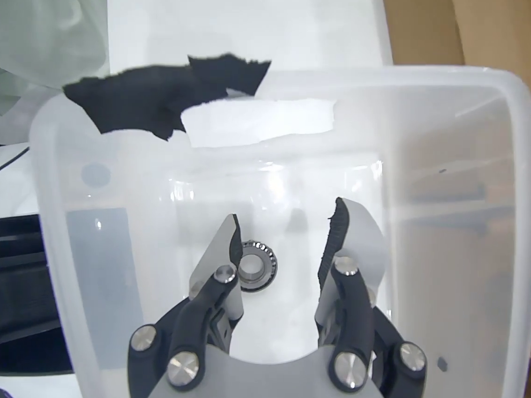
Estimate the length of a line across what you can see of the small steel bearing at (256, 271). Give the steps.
True span ≈ 3.6 cm
Opposite edges: (254, 291), (261, 243)
Span in the image = √((261 − 254)² + (291 − 243)²) = 49 px
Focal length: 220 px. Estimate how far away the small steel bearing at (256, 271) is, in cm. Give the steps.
Depth = focal length × true span ÷ span in the image = 220 × 3.6 ÷ 49 = 16.2 cm
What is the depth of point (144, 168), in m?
0.17
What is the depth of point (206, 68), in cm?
6.8
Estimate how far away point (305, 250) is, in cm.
17.8
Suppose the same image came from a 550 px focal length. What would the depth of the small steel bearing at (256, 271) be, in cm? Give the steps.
Depth = focal length × true span ÷ span in the image = 550 × 3.6 ÷ 49 = 40.4 cm
